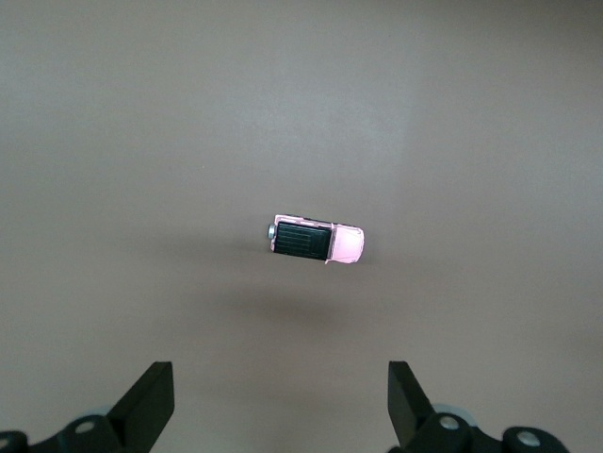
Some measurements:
**Along the gripper's pointing direction, how far is the fingertip plane from the light pink jeep toy at pixel (296, 236) in cm? Number only.**
30.9

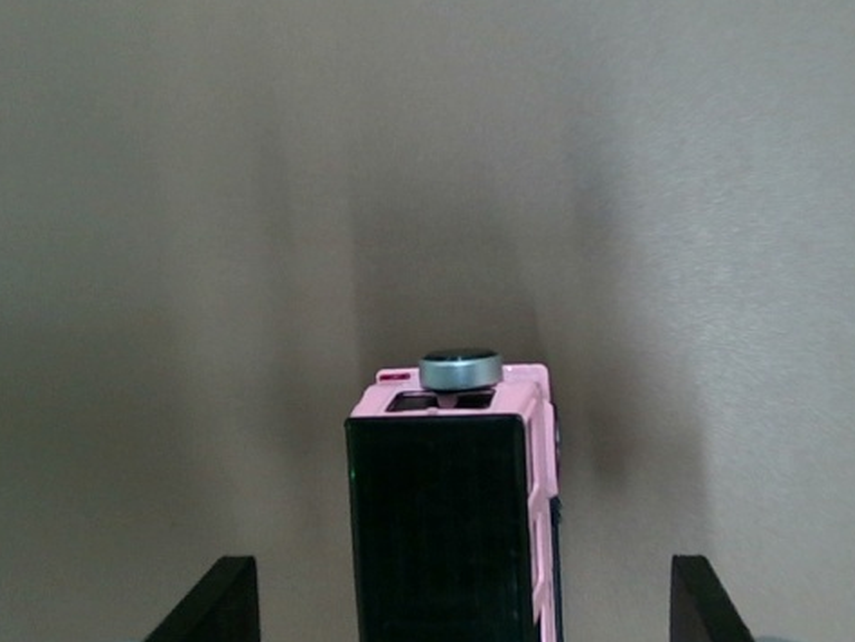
**Along the gripper's pointing direction, how far is the fingertip plane from the round grey knob at pixel (454, 369) in cm? Number only.**
1.1

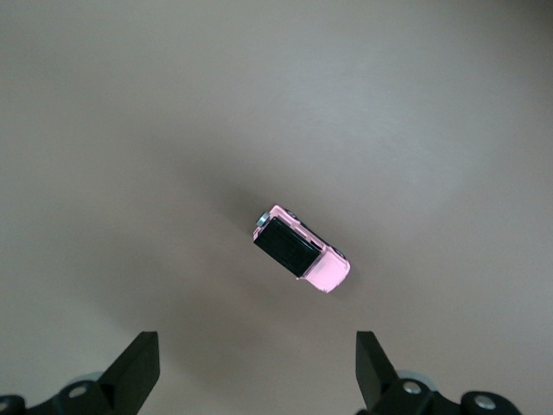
**Along the gripper's pointing direction, how far is the fingertip plane from the light pink jeep toy at pixel (281, 235) in cm? Number only.**
22.3

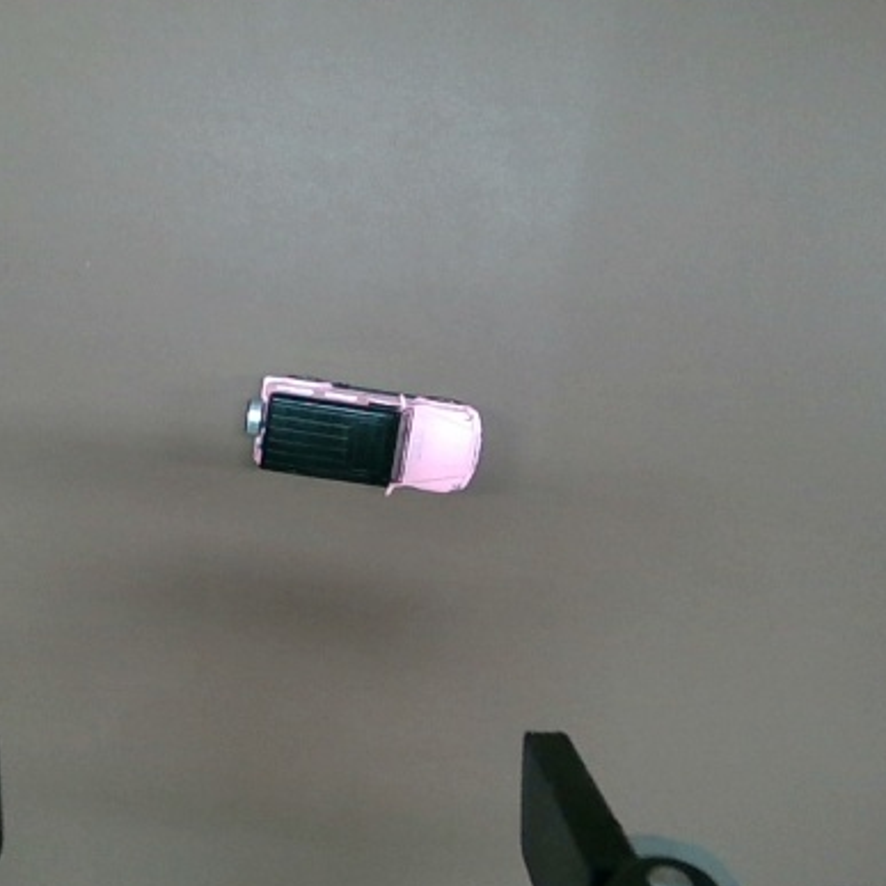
**Along the gripper's pointing direction, how far is the fingertip plane from the light pink jeep toy at pixel (319, 429) in cm? Number only.**
30.9

